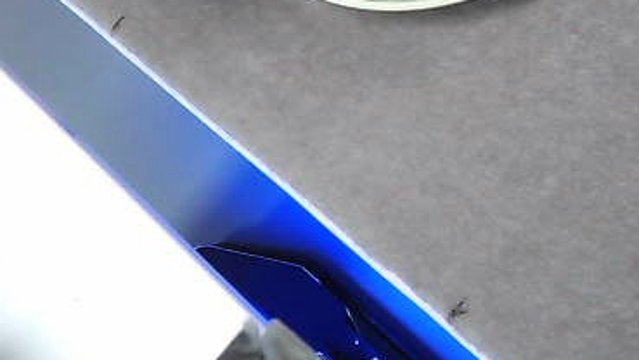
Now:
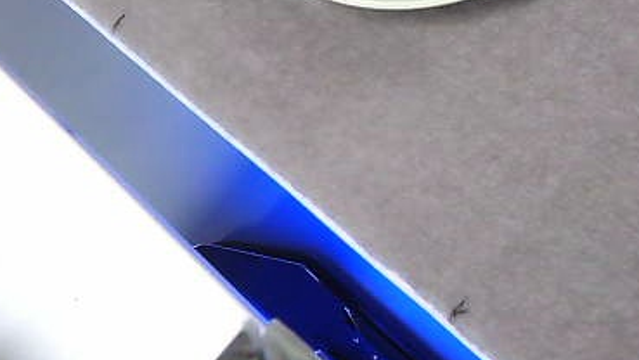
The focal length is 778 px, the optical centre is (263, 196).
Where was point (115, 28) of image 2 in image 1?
[114, 30]
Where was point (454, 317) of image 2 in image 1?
[453, 318]
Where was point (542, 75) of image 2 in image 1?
[541, 76]
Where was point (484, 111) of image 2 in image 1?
[482, 112]
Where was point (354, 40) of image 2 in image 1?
[353, 41]
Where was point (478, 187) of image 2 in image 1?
[477, 188]
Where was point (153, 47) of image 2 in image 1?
[152, 48]
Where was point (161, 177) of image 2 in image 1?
[162, 178]
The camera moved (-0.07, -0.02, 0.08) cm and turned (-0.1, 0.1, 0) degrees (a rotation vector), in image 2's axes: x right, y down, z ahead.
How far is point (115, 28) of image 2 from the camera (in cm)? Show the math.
Same point in image 1: (114, 30)
Lens distortion: small
With the camera's turn undone = (114, 30) rotated by (0.1, -0.1, 0) degrees = (113, 29)
Shift in x = 113 - 115 = -2 px, too small to triangulate
Estimated depth: about 39.6 cm
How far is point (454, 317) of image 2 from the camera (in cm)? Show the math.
Same point in image 1: (453, 318)
Lens distortion: small
With the camera's turn undone = (453, 318) rotated by (0.1, -0.1, 0) degrees = (452, 317)
Shift in x = 452 - 454 = -2 px, too small to triangulate
Estimated depth: about 31.7 cm
